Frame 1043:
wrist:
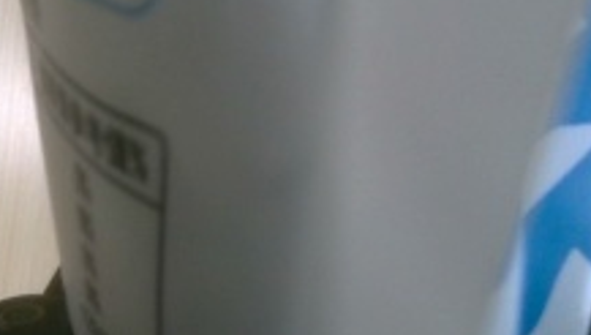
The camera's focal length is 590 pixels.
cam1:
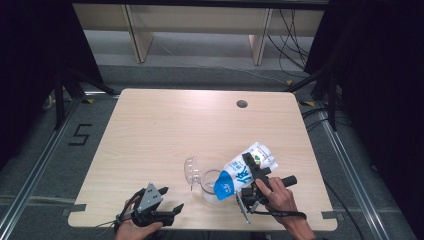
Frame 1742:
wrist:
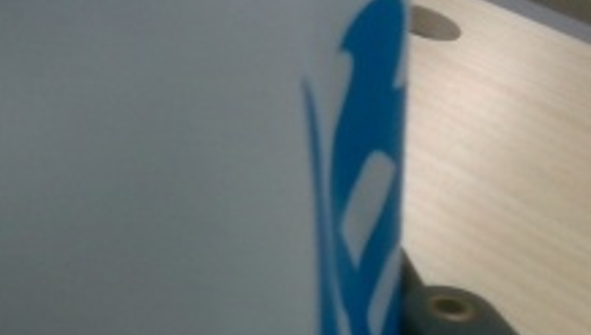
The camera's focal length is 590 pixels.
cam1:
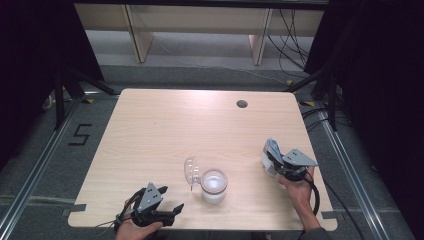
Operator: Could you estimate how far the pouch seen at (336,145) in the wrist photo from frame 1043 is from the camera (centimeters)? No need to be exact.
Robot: 5
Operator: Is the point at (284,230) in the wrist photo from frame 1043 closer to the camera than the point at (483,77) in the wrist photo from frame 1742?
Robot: yes
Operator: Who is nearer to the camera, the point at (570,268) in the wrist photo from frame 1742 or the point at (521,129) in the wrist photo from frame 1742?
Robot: point at (570,268) in the wrist photo from frame 1742
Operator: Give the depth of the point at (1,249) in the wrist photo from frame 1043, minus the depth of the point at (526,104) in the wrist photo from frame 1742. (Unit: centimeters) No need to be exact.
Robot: -6
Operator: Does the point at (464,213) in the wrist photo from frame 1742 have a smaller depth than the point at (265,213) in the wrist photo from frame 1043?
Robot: no
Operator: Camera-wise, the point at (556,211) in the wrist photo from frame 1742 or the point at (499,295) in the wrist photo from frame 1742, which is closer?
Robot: point at (499,295) in the wrist photo from frame 1742
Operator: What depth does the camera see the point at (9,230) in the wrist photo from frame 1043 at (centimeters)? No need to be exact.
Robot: 28
